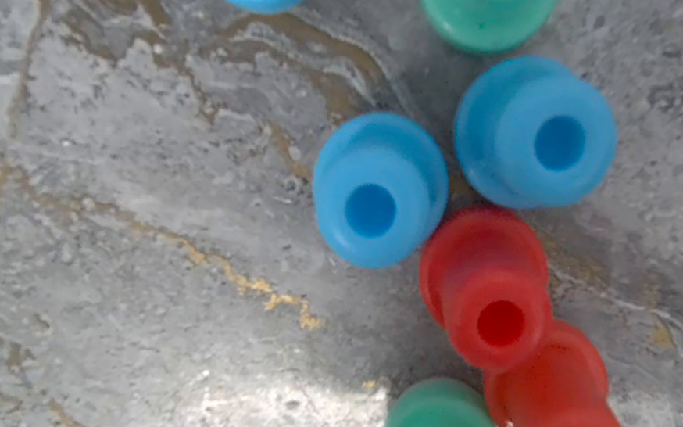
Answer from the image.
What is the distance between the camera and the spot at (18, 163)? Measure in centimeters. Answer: 12.6 centimeters
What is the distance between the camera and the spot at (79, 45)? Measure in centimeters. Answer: 12.0 centimeters
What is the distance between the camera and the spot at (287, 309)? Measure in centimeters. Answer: 12.3 centimeters
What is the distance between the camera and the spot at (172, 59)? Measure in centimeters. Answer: 11.7 centimeters
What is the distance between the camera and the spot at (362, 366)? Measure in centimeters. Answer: 12.3 centimeters
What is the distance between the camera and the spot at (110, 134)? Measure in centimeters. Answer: 12.2 centimeters
